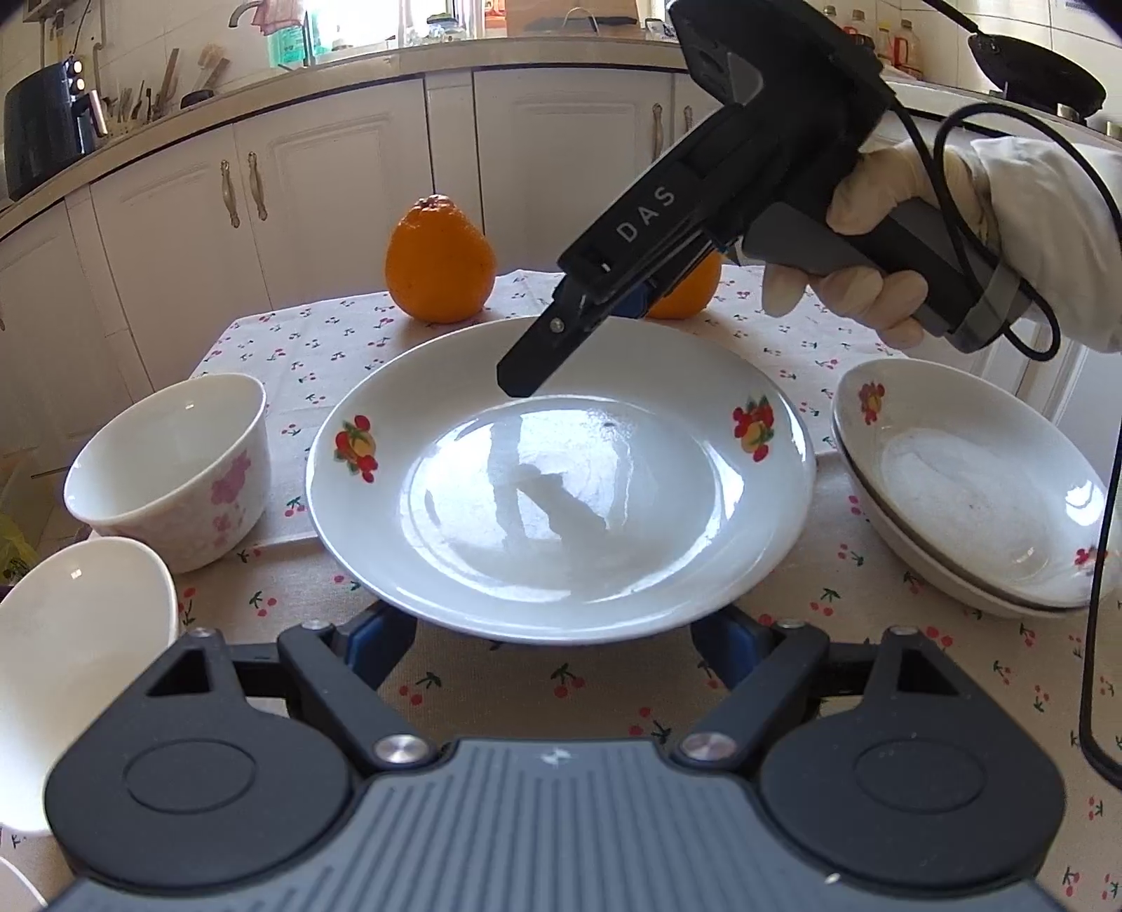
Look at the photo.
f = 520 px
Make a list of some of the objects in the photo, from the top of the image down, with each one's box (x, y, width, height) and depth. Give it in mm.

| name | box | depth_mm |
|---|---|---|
| orange fruit | [385, 195, 111, 128] | 329 |
| orange fruit | [647, 251, 75, 68] | 347 |
| white bowl | [64, 374, 207, 199] | 218 |
| white bowl | [837, 442, 243, 177] | 149 |

